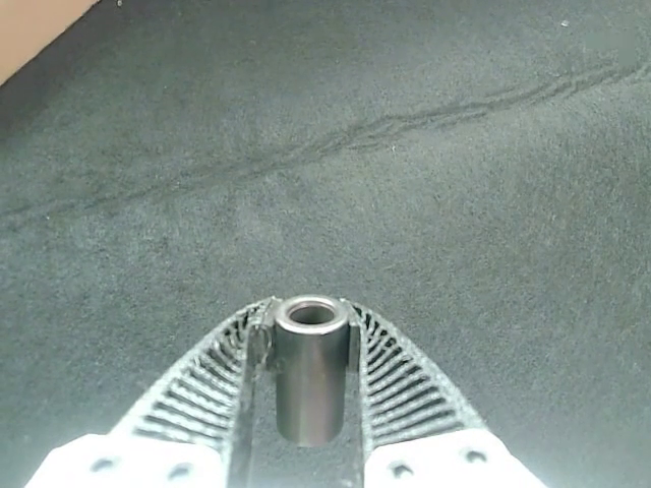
Query: Determine whether pixel (95,116) or pixel (530,39) is closer to the camera.
Result: pixel (95,116)
Query: Kindly provide the distance between pixel (426,351) and pixel (234,244).
Result: roughly 10.8 cm
Query: Camera-to-pixel (426,351) range?
Result: roughly 22.3 cm
Query: Report the depth value at pixel (234,244).
Result: roughly 23.2 cm
Query: How far is pixel (341,64) from where the picture was taken?
Result: roughly 29.3 cm
Query: What's the z-distance of pixel (186,305) from the camera?
Result: roughly 21.5 cm
Query: Range to pixel (429,78)?
Result: roughly 29.9 cm
Query: In the actual world, pixel (429,78) is how far from pixel (186,305)?
Result: roughly 20.6 cm
